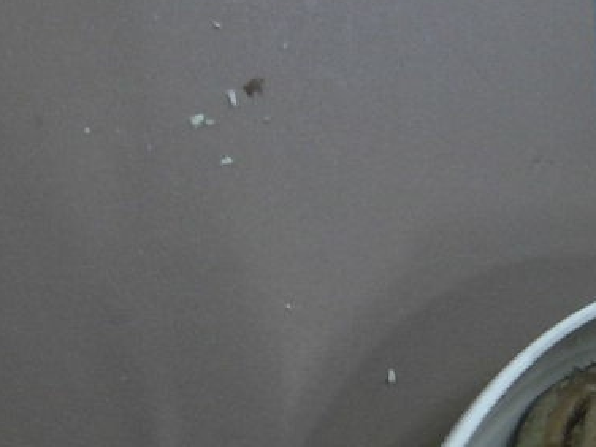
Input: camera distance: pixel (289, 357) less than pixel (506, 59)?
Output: yep
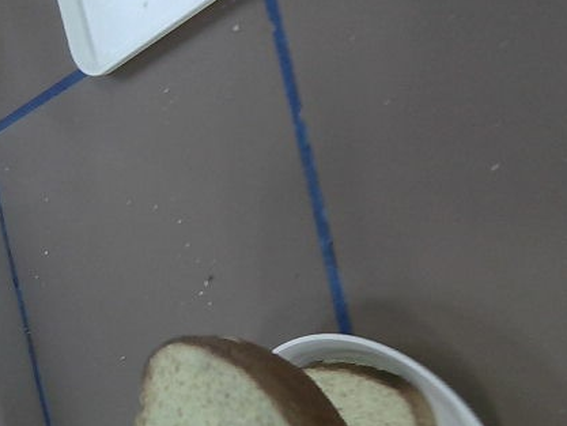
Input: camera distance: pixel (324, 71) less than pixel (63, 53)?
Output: yep
